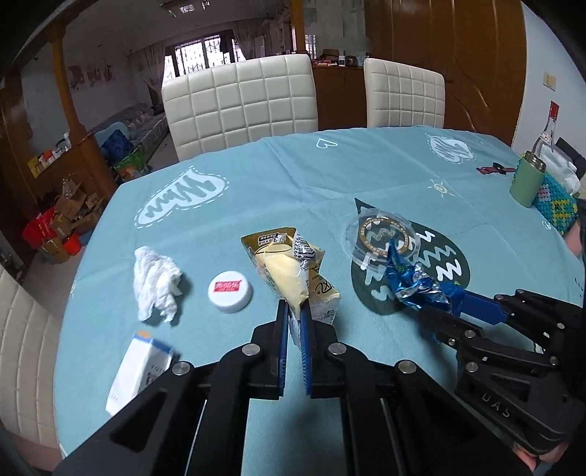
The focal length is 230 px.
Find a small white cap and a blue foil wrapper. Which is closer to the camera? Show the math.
Small white cap: pixel (229, 290), depth ~ 19.3 cm
Blue foil wrapper: pixel (412, 285), depth ~ 14.8 cm
Comparison: 14.8 < 19.3
Answer: blue foil wrapper
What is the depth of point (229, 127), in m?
0.506
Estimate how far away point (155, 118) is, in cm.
318.2
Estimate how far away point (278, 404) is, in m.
0.136
